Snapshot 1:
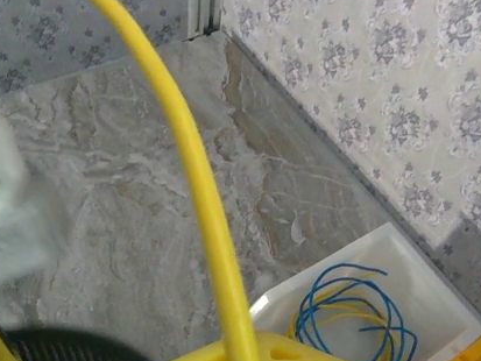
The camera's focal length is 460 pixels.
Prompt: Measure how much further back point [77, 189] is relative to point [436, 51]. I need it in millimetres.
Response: That's about 96 millimeters.

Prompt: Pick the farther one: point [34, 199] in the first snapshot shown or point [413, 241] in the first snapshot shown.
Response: Point [413, 241] in the first snapshot shown, by depth.

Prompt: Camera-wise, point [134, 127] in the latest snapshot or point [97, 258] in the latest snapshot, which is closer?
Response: It looks like point [97, 258] in the latest snapshot is nearer.

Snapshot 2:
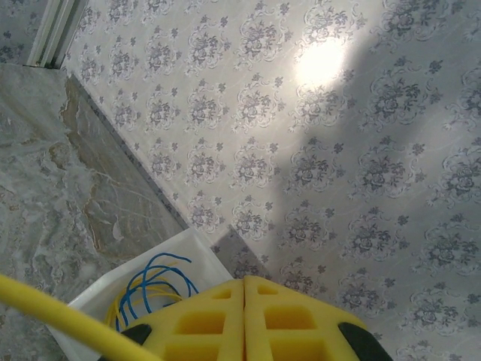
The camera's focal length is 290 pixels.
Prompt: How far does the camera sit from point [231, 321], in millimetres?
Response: 66 millimeters.

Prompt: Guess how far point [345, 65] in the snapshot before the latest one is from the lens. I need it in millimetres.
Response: Approximately 513 millimeters.

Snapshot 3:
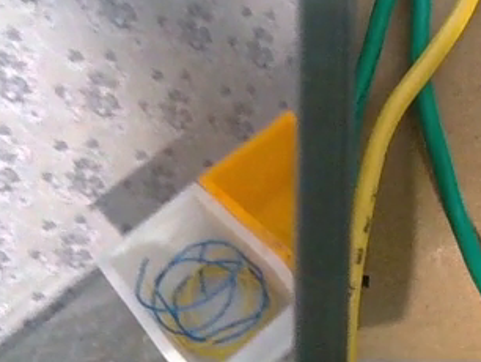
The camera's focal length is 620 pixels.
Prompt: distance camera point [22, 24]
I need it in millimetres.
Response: It's 543 millimeters away.

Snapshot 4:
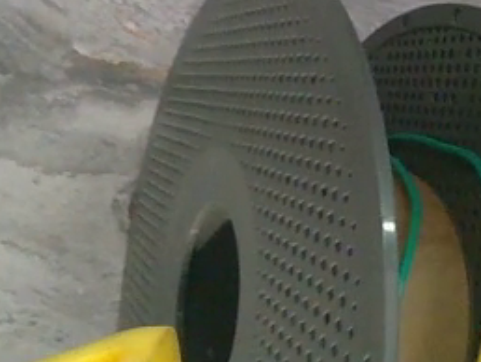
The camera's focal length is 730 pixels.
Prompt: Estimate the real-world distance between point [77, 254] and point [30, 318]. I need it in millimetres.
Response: Around 29 millimeters.

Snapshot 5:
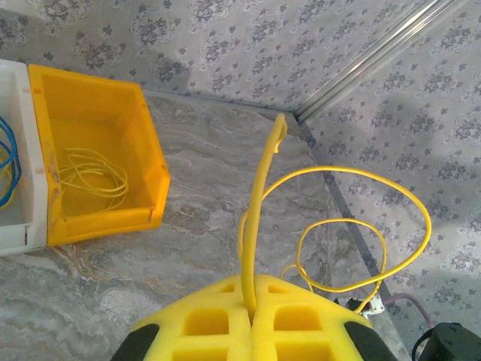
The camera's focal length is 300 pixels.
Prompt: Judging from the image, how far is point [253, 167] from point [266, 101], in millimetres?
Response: They're about 223 millimeters apart.

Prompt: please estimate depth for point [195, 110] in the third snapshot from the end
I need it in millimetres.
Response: That's 680 millimeters.

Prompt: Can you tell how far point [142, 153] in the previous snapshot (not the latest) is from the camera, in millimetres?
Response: 311 millimeters.

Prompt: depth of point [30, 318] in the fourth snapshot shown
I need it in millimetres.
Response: I'd say 301 millimeters.

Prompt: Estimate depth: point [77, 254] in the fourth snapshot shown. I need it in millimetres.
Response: Close to 306 millimeters.

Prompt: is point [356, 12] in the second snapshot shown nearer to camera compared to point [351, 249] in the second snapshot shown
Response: yep

